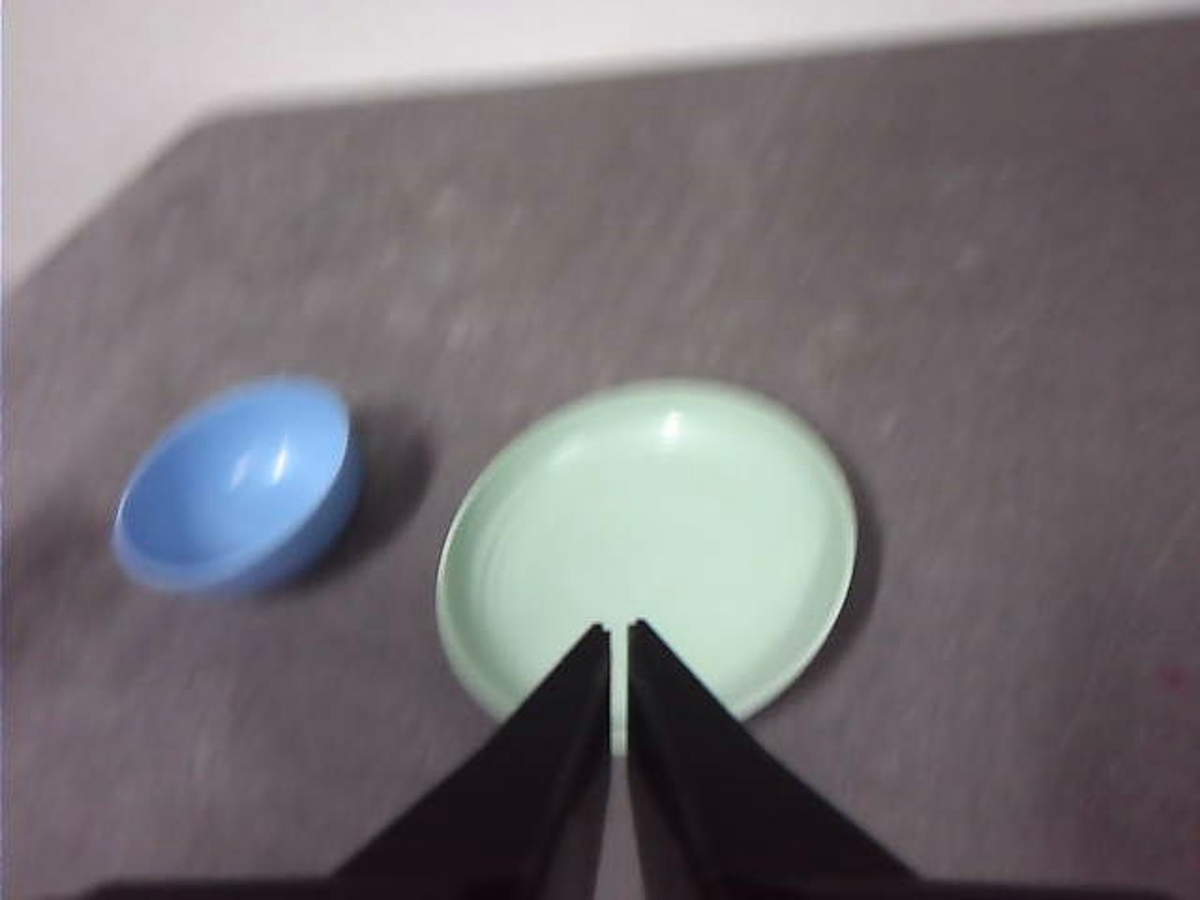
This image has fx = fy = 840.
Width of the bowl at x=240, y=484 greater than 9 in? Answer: nope
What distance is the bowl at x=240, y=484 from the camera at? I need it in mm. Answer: 511 mm
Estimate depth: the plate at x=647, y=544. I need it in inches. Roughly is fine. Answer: 17 in
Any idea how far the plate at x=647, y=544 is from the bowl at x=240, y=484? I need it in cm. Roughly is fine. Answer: 26 cm
